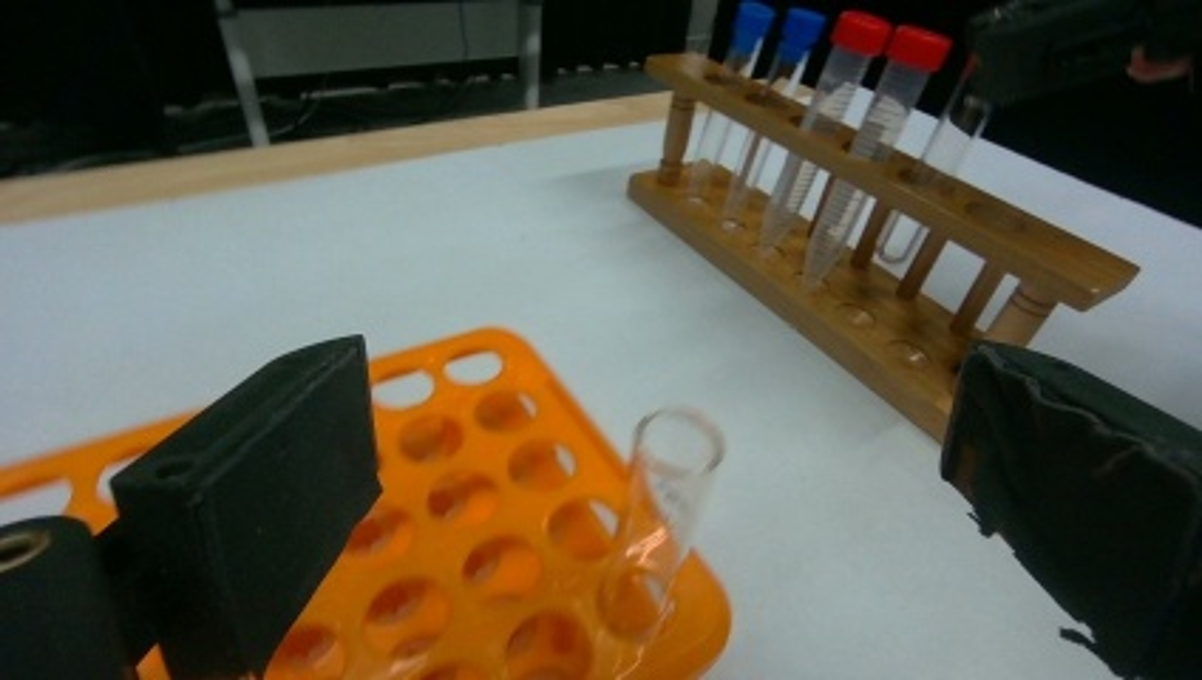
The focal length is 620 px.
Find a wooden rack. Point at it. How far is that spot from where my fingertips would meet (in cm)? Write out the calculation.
Where the fingertips would meet: at (653, 382), depth ≈ 11.4 cm
Wooden rack: at (885, 332), depth ≈ 28.4 cm
Ahead = object depth − fingertip depth = 28.4 − 11.4 = 17.0 cm
Right of the fingertips ≈ 12.2 cm
Down from the fingertips ≈ -1.1 cm
Distance = √(ahead² + right² + down²) = √(17.0² + 12.2² + (-1.1)²) = 21.0 cm
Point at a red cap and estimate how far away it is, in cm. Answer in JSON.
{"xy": [863, 29], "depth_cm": 24.6}
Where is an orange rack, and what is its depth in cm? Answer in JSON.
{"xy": [457, 593], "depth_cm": 13.6}
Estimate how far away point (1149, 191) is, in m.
0.761
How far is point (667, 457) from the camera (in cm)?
11.3
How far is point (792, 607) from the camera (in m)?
0.194
